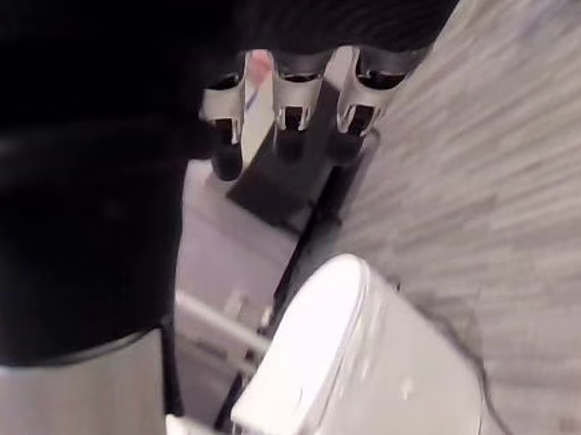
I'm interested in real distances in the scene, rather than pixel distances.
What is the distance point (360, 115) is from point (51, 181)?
0.348 feet

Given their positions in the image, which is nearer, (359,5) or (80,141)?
(80,141)

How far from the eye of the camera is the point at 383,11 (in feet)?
0.272

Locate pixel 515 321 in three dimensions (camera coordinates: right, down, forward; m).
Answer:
(0.509, 0.241, 0.975)

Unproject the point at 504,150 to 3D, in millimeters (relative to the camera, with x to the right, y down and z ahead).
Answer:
(634, -194, 1328)

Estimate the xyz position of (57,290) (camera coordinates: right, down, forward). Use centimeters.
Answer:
(-4.1, 1.3, 6.6)

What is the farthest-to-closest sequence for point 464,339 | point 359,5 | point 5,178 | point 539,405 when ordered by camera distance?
point 464,339, point 539,405, point 359,5, point 5,178

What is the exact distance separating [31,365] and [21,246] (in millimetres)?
24

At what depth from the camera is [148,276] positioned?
77mm

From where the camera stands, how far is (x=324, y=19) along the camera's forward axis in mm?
81

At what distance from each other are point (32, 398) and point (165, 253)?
38mm

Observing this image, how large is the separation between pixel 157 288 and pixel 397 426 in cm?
90.1

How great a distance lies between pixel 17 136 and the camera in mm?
53

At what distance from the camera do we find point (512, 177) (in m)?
1.240

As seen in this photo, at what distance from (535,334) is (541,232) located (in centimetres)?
26.5

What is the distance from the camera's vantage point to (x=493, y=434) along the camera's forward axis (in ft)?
2.847

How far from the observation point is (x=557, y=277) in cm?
94.2

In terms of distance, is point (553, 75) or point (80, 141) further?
point (553, 75)

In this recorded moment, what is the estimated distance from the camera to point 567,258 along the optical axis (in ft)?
3.109

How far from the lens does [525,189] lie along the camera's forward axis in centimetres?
116.8

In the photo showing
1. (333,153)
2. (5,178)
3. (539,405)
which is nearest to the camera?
(5,178)

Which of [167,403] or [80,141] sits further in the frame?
[167,403]

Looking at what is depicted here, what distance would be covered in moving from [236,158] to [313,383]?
73.3cm
